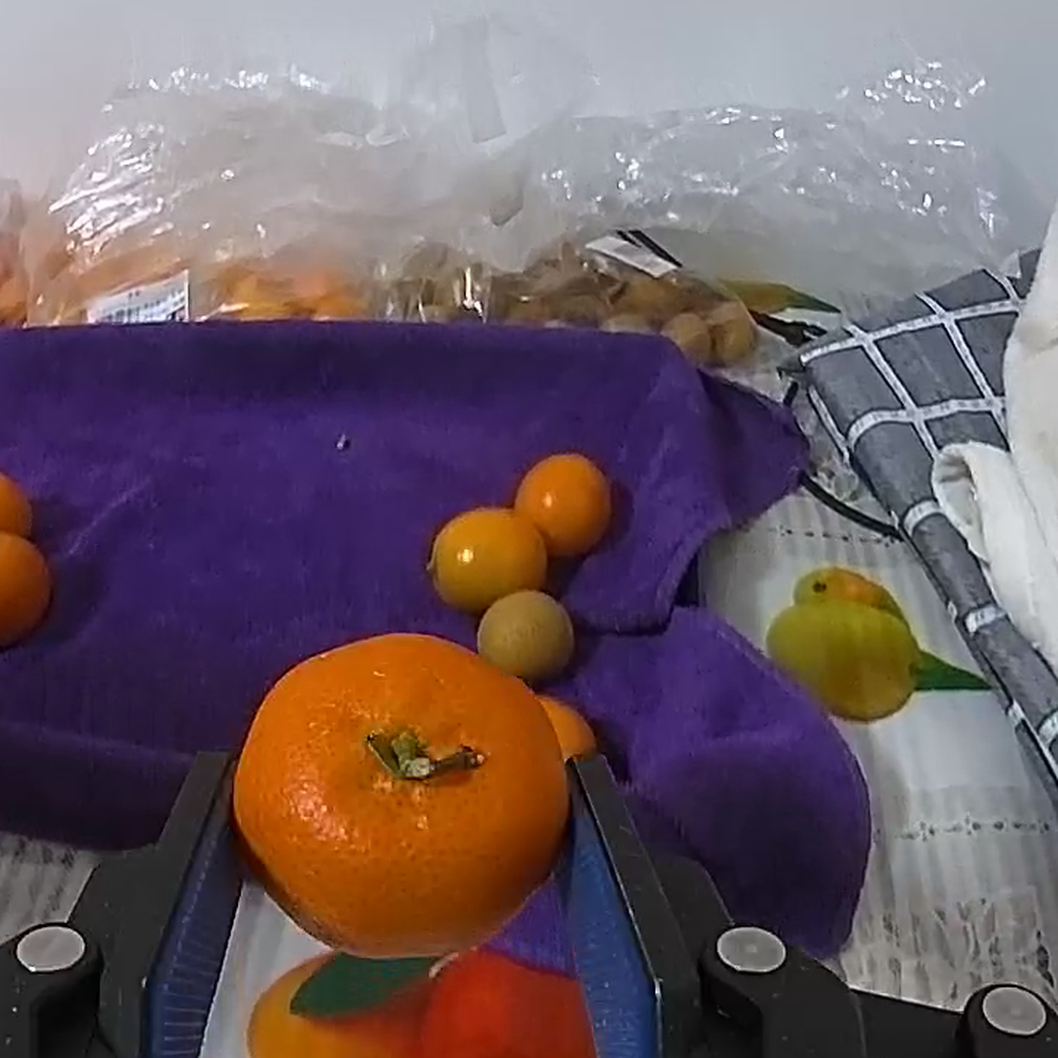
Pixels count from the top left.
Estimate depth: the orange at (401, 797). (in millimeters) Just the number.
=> 97
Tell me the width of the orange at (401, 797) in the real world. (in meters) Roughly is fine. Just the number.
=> 0.04
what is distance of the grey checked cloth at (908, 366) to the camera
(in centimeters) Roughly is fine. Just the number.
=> 30
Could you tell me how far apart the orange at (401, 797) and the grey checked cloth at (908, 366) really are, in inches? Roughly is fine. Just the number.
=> 11
